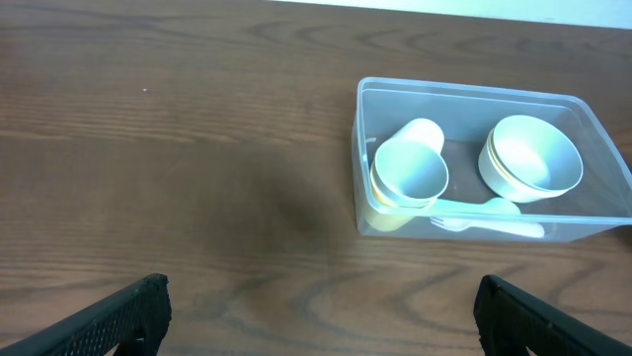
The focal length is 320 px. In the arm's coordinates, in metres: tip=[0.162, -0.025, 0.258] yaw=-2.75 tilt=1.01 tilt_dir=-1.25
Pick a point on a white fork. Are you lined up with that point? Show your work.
White fork: pixel (525, 228)
Spot straight below the gripper: (283, 353)
Error right in the image ~ 0.269 m
Error up in the image ~ 0.128 m
Image right, in the arm's axes = (cos(yaw), sin(yaw)) = (cos(-2.75), sin(-2.75)) = (-0.924, -0.382)
Image up, in the arm's axes = (-sin(yaw), cos(yaw)) = (0.382, -0.924)
Move = error right * image right + error up * image up = 0.269 * (-0.924, -0.382) + 0.128 * (0.382, -0.924) = (-0.200, -0.221) m
New position = tip + move = (0.162, -0.025) + (-0.200, -0.221) = (-0.038, -0.246) m
Distance to move = sqrt((-0.200)**2 + (-0.221)**2) = 0.298 m
Lined up (within 0.02 m)? 0.298 >= 0.02, so no
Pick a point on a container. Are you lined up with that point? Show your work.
Container: pixel (466, 108)
Spot straight below the gripper: (283, 353)
Error right in the image ~ 0.226 m
Error up in the image ~ 0.292 m
Image right, in the arm's axes = (cos(yaw), sin(yaw)) = (cos(-2.75), sin(-2.75)) = (-0.924, -0.382)
Image up, in the arm's axes = (-sin(yaw), cos(yaw)) = (0.382, -0.924)
Move = error right * image right + error up * image up = 0.226 * (-0.924, -0.382) + 0.292 * (0.382, -0.924) = (-0.097, -0.356) m
New position = tip + move = (0.162, -0.025) + (-0.097, -0.356) = (0.065, -0.381) m
Distance to move = sqrt((-0.097)**2 + (-0.356)**2) = 0.369 m
Lined up (within 0.02 m)? 0.369 >= 0.02, so no
